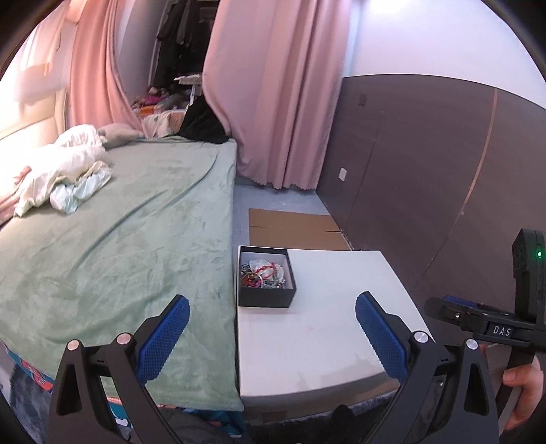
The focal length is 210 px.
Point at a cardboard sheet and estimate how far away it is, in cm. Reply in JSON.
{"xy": [272, 229], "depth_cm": 144.7}
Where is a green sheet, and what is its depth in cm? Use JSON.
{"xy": [156, 193], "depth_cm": 70.3}
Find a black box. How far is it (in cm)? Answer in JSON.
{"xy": [273, 298], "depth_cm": 38.8}
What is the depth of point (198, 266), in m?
0.459
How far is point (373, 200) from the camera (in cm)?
117.2
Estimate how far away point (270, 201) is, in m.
1.783
